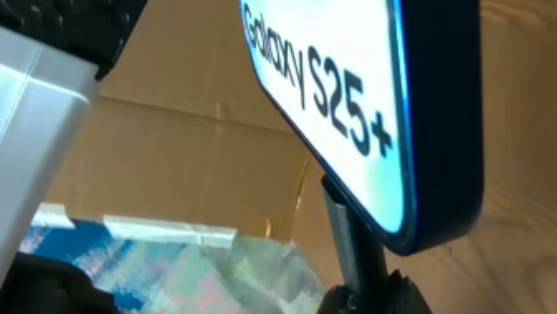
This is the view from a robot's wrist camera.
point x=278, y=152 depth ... 1.002 m
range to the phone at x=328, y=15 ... 0.055 m
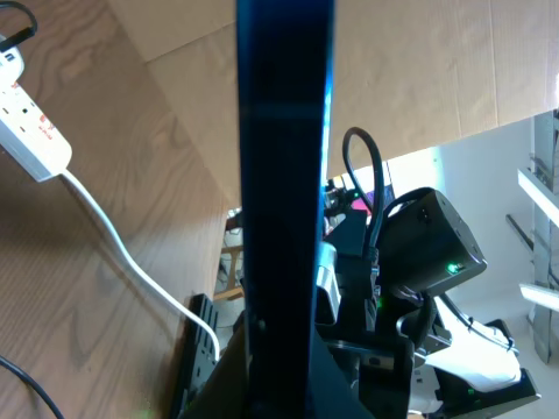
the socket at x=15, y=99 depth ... 0.401 m
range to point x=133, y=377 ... 0.477 m
